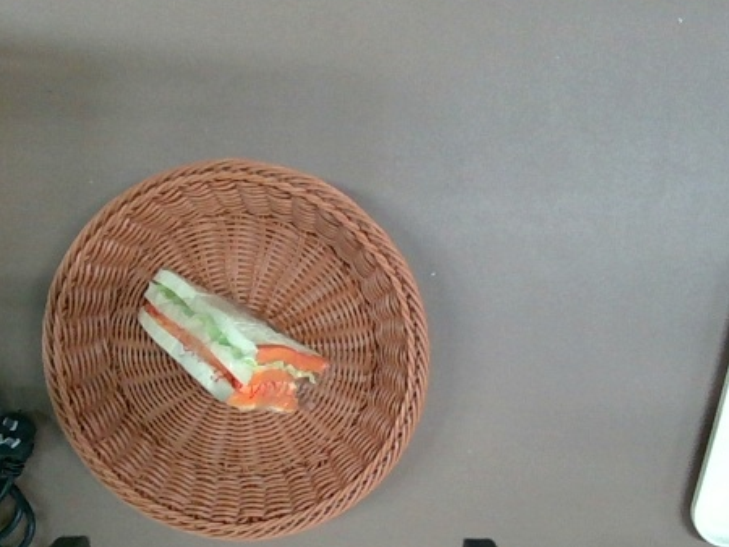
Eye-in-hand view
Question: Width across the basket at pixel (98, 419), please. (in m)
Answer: about 0.29 m

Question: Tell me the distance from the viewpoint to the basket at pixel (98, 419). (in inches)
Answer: about 20 in

